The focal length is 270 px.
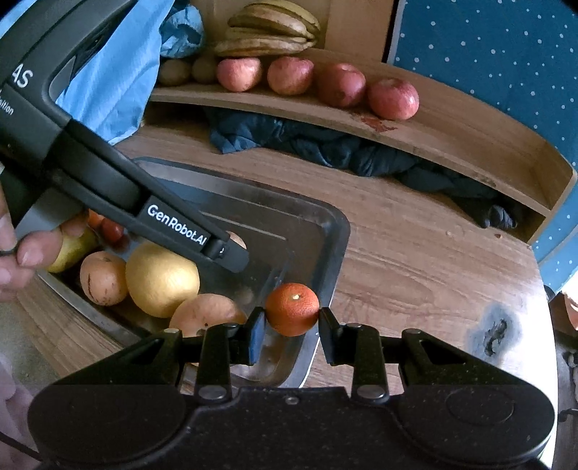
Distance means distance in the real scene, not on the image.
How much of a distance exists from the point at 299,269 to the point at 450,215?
0.220 metres

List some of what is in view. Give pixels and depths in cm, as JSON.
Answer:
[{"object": "low curved wooden shelf", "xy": [452, 145], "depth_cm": 29.6}]

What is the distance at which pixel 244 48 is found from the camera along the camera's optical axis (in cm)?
28.2

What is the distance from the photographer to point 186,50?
0.328m

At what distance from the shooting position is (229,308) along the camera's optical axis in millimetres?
158

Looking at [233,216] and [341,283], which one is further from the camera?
[233,216]

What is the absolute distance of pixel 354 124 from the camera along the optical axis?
0.971 feet

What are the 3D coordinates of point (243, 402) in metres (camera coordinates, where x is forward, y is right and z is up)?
(0.052, -0.010, -0.033)

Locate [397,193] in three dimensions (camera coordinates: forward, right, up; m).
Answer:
(0.322, 0.135, 0.071)

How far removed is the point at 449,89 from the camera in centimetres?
28.8

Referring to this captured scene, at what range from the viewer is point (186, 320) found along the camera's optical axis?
15.1 cm

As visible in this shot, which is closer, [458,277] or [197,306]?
[197,306]

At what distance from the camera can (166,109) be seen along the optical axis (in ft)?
1.377

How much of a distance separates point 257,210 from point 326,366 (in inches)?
6.63

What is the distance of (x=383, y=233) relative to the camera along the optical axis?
27.4 cm

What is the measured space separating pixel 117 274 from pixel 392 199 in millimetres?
302

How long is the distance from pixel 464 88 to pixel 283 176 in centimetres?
30.5
